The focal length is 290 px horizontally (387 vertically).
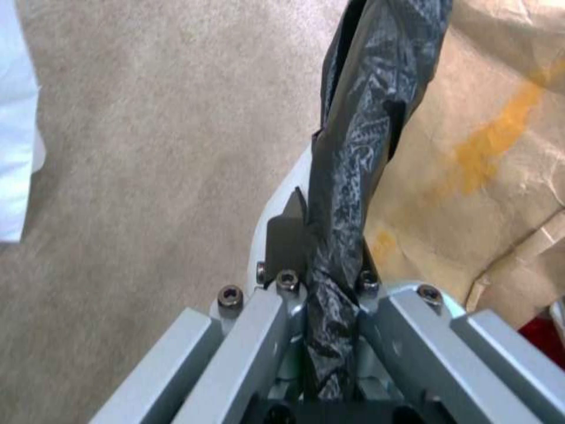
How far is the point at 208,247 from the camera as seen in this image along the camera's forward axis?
0.422m

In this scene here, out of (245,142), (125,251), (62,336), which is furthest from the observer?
(245,142)

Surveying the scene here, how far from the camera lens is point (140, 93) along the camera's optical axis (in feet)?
1.369

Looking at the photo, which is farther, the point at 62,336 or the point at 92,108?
the point at 92,108

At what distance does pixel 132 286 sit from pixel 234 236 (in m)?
0.148

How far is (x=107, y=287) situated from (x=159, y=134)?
0.567 feet

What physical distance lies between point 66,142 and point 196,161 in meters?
0.163

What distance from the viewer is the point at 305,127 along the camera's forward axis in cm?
55.6

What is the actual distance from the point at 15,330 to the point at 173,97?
290 mm

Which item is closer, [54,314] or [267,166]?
[54,314]

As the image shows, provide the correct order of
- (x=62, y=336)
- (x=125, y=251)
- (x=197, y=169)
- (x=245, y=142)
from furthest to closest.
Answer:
(x=245, y=142) → (x=197, y=169) → (x=125, y=251) → (x=62, y=336)

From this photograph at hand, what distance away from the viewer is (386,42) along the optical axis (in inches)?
3.36

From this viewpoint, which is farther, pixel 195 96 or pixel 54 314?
pixel 195 96

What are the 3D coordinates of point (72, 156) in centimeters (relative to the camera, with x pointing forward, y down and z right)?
(36.1, -5.1, -26.5)

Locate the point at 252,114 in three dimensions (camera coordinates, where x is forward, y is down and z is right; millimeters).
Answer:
(503, -126, -52)

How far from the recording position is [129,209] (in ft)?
1.249

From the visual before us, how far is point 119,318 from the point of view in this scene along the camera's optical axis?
35.1cm

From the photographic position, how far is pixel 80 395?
31.9 cm

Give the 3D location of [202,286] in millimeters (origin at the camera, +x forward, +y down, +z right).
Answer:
(408, 81, -113)

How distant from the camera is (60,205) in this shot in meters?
0.345

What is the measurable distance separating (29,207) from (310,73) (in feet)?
1.584

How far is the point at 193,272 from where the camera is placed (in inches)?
15.92

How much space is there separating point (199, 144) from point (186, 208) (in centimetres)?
8.1
